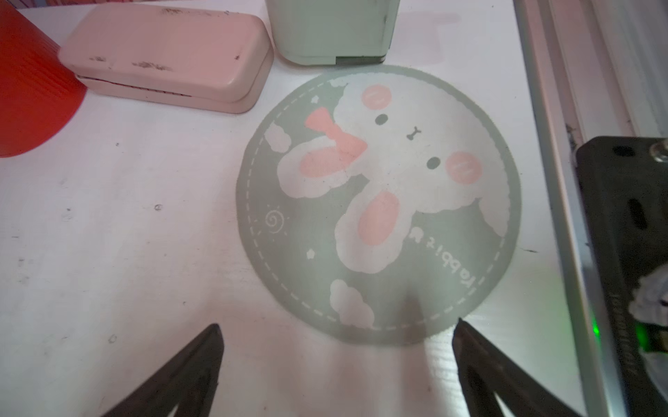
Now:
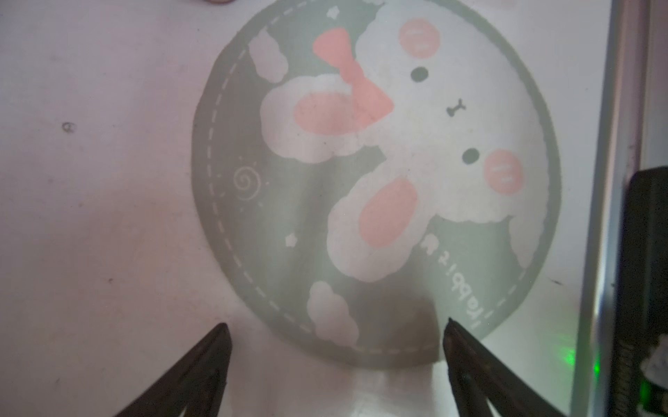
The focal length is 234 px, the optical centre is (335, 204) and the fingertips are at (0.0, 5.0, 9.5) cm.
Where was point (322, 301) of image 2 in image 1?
[340, 295]
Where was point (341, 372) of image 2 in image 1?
[364, 350]
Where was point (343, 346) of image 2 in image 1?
[363, 328]
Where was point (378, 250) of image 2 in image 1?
[376, 247]
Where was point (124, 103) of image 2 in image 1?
[190, 186]
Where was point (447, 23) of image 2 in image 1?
[394, 81]
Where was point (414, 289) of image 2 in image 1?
[412, 272]
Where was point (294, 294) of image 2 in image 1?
[319, 293]
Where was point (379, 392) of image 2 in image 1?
[398, 363]
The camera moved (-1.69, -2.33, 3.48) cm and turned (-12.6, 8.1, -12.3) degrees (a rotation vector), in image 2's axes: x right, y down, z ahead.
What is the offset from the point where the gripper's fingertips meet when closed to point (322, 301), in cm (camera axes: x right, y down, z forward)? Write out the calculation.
In image 1: (340, 295)
Lens distortion: small
Without the rotation = (340, 295) rotated by (12.6, -8.1, 12.3) degrees = (294, 236)
Parallax in y = 236 - 301 = -65 px
Pixels from centre = 236 - 204 = 32 px
Depth = (focal length * move down - pixels from centre * move ahead) / parallax = (234 * (-2.33) - 32 * 3.48) / (-65) = (-545.22 - 111.36) / (-65) = -656.58 / (-65) = 10.1 cm
Right of the camera ~ -0.6 cm
Down from the camera ~ 3.9 cm
Offset = (right, down, depth) - fingertips = (-0.6, 3.9, 10.1) - (0.0, 5.0, 9.5) = (-0.6, -1.1, 0.6) cm
Between the fingers? maybe
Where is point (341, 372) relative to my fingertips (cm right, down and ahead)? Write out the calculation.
In image 1: (364, 350)
Lens distortion: small
Without the rotation = (364, 350) rotated by (12.6, -8.1, 12.3) degrees = (306, 286)
Parallax in y = 286 - 372 = -86 px
Pixels from centre = 286 - 204 = 82 px
Depth = (focal length * move down - pixels from centre * move ahead) / parallax = (234 * (-2.33) - 82 * 3.48) / (-86) = (-545.22 - 285.36) / (-86) = -830.58 / (-86) = 9.7 cm
Right of the camera ~ 0.3 cm
Down from the camera ~ 6.5 cm
Offset = (right, down, depth) - fingertips = (0.3, 6.5, 9.7) - (0.0, 5.0, 9.5) = (0.3, 1.5, 0.2) cm
Between the fingers? maybe
